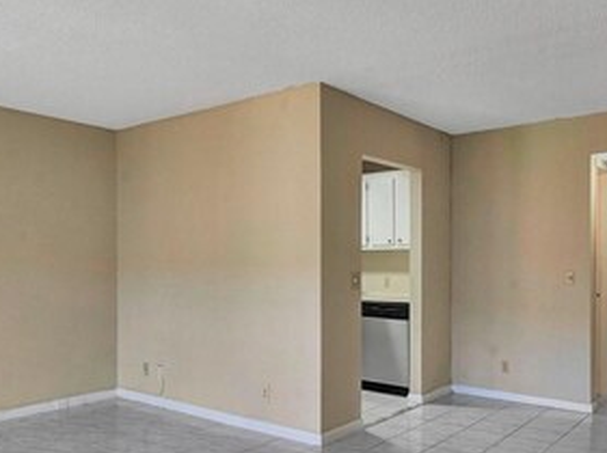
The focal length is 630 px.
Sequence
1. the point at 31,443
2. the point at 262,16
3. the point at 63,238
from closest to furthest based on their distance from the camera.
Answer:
the point at 262,16
the point at 31,443
the point at 63,238

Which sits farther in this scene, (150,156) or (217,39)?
(150,156)

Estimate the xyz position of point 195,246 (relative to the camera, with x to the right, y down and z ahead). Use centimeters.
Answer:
(-93, 18, 523)

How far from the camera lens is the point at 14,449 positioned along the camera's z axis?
416cm

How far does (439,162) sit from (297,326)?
8.10ft

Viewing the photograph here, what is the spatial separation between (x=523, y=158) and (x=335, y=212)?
89.6 inches

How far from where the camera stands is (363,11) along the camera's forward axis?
3226mm

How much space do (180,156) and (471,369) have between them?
3418 mm

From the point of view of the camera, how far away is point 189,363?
5.24 metres

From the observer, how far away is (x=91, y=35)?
3486 millimetres

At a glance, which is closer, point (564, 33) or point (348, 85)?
point (564, 33)

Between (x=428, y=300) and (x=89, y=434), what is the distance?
317cm

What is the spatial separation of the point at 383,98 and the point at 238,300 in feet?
6.34

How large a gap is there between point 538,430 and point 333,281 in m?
2.00

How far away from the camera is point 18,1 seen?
3.00 meters

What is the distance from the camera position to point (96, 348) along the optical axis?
18.6 feet

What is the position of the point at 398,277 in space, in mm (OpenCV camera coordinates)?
(970, 546, 6633)

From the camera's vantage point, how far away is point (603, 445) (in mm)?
4513

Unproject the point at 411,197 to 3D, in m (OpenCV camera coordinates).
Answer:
(0.98, -0.26, 5.91)

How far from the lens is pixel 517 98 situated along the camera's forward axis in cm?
496

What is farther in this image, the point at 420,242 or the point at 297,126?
the point at 420,242

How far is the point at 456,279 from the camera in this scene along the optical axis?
625cm

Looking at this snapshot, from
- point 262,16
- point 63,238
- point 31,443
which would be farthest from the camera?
point 63,238
